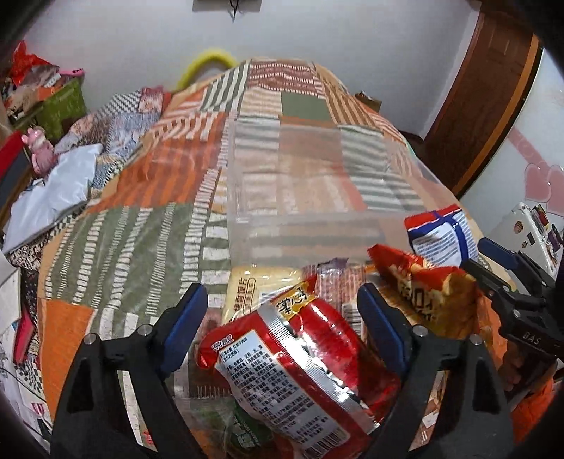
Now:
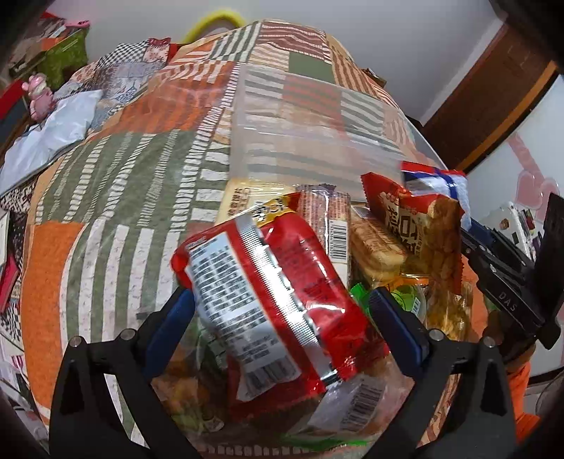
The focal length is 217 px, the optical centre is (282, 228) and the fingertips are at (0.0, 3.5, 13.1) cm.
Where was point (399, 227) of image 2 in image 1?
[413, 300]
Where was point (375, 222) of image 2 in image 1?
[387, 292]
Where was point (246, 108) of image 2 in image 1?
[243, 167]
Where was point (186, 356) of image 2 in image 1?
[210, 440]
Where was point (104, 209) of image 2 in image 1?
[111, 296]
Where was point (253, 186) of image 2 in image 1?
[259, 274]
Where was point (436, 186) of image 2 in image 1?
[443, 235]
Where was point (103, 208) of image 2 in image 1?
[109, 295]
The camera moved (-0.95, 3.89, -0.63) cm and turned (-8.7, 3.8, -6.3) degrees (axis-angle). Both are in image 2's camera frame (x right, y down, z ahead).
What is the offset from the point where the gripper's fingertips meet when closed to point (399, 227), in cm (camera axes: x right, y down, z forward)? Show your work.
Same point in image 1: (413, 300)
Lens distortion: too large to triangulate
Depth by eye ≈ 14.5 cm
Right of the camera ≈ 8.7 cm
Down from the camera ≈ 0.0 cm
From the fingertips = (right, down, depth) - fingertips = (8.7, 0.0, 14.5) - (0.0, 3.5, 13.1) = (8.7, -3.5, 1.4) cm
Between the fingers? no
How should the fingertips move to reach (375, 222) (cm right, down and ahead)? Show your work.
Same point in image 1: (387, 292)
Lens distortion: too large to triangulate
Depth by eye ≈ 16.5 cm
Right of the camera ≈ 7.5 cm
Down from the camera ≈ -0.4 cm
From the fingertips = (right, down, depth) - fingertips = (7.5, -0.4, 16.5) - (0.0, 3.5, 13.1) = (7.5, -3.9, 3.4) cm
Between the fingers? no
